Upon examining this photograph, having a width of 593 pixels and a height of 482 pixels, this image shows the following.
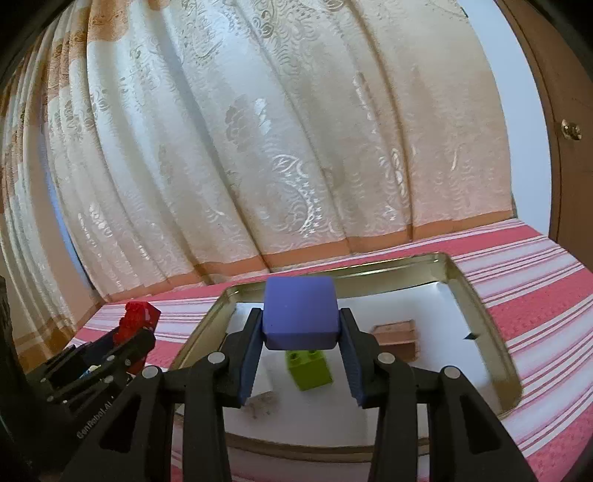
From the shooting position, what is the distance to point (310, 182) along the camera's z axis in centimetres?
33.8

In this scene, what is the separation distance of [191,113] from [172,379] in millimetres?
396

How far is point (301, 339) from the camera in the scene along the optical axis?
10.7 centimetres

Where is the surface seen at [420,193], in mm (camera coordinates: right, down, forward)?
(194, -98, 319)

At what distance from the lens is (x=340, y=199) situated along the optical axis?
0.365 m

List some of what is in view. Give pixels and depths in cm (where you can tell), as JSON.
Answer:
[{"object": "lime green brick", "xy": [310, 367], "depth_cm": 16.8}, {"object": "purple-blue block", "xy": [300, 313], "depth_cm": 11.4}, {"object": "brown block", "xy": [397, 336], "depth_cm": 17.7}, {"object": "red brick", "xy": [139, 319], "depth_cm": 14.9}, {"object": "tray", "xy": [493, 334]}]

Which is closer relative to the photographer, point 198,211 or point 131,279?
point 198,211

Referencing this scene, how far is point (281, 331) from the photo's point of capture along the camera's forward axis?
0.107m

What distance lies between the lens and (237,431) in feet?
0.494

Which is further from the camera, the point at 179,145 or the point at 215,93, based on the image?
the point at 179,145

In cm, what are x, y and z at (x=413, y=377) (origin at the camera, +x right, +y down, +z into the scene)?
(3.9, 4.2, 6.2)

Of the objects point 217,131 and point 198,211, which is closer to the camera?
point 217,131

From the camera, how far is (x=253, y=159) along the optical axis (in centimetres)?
33.4

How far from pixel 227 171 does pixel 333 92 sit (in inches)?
8.56

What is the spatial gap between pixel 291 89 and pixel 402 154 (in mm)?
205

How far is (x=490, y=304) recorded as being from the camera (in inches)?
7.40

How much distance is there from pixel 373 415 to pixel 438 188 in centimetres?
33.8

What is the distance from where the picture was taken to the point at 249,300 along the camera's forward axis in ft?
1.036
